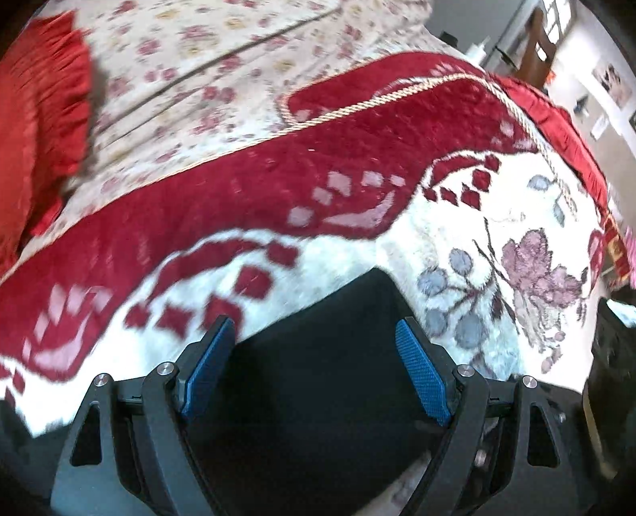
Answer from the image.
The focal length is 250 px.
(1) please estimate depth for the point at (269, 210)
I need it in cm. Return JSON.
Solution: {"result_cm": 17.9}
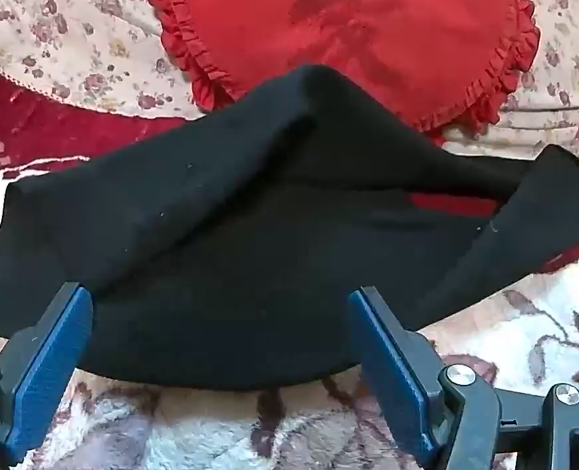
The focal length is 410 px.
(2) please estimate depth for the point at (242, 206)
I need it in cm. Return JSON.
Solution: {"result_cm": 25.9}
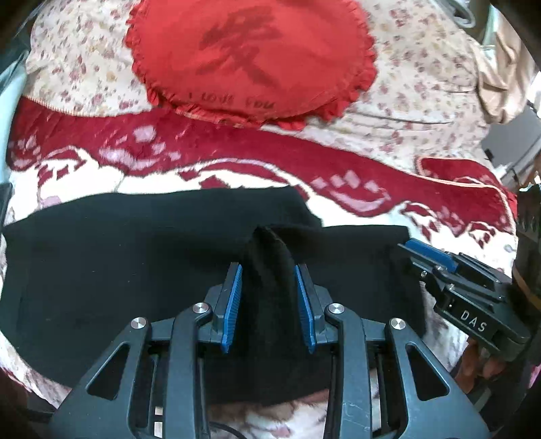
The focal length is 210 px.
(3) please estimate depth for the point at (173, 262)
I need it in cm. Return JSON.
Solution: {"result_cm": 12.8}
